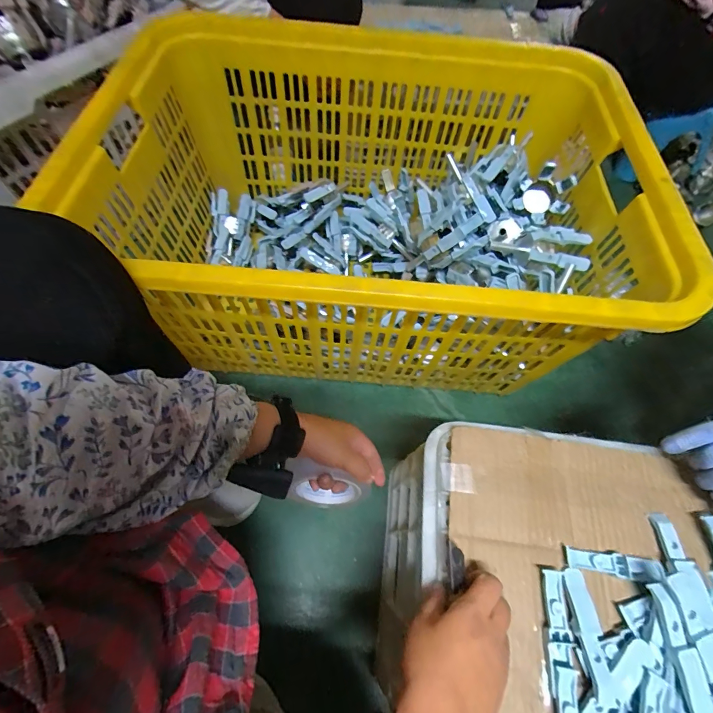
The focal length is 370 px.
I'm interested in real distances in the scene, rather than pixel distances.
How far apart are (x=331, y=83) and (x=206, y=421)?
72.0 cm

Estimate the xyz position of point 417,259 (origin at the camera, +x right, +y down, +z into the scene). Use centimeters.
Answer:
(11.8, -19.0, 70.8)

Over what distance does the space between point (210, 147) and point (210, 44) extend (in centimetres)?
20.1

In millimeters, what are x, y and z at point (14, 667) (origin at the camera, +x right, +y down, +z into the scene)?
(-175, 158, 191)

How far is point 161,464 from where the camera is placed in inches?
11.65

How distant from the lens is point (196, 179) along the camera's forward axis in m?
0.783

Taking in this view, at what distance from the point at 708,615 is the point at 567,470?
6.07 inches

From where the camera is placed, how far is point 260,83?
2.333 feet

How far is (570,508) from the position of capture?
1.344 ft

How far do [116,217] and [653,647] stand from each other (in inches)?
32.52

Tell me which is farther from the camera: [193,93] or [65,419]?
[193,93]

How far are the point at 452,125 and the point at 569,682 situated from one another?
2.916 ft

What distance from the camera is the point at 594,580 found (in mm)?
383

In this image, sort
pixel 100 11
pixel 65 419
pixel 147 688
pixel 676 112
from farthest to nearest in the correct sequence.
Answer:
1. pixel 676 112
2. pixel 100 11
3. pixel 147 688
4. pixel 65 419

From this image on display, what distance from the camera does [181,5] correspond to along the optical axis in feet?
2.284

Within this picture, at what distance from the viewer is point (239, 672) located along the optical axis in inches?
14.78

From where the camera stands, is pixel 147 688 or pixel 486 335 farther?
pixel 486 335

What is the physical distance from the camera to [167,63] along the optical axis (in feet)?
2.045

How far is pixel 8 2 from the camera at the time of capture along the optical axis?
1.810 feet

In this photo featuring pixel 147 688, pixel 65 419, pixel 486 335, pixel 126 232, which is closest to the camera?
pixel 65 419

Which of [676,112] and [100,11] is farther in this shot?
[676,112]

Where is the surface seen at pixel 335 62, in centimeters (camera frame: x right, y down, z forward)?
(-4.0, -55.5, 67.0)

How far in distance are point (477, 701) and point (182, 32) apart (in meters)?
0.990
